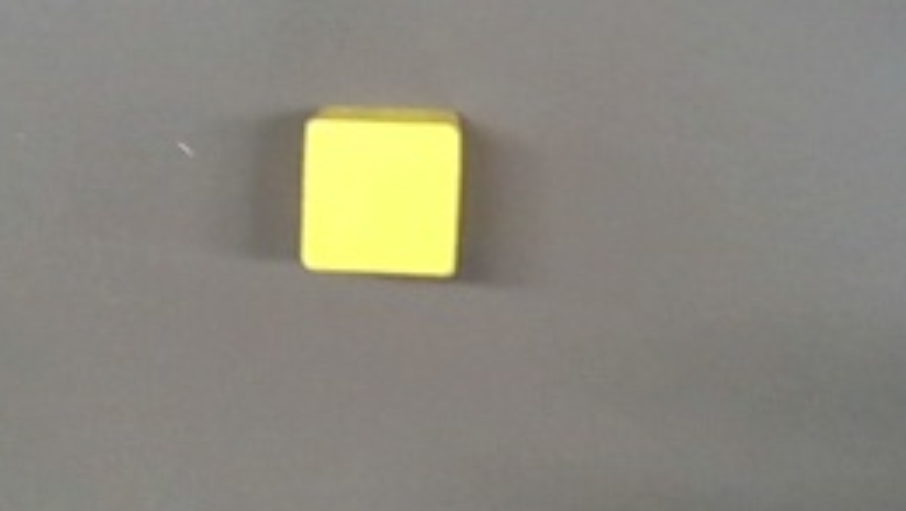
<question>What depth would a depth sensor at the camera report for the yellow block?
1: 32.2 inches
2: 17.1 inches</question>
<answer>2</answer>
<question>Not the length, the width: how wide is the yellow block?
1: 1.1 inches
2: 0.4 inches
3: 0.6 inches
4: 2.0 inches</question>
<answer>4</answer>
